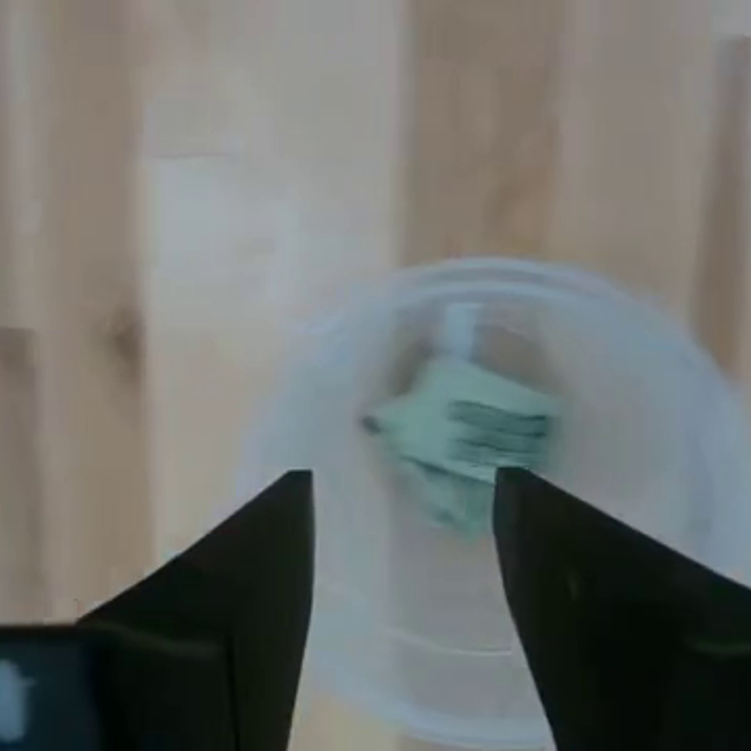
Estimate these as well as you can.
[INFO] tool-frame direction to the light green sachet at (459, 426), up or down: down
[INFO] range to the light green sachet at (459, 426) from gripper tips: 0.11 m
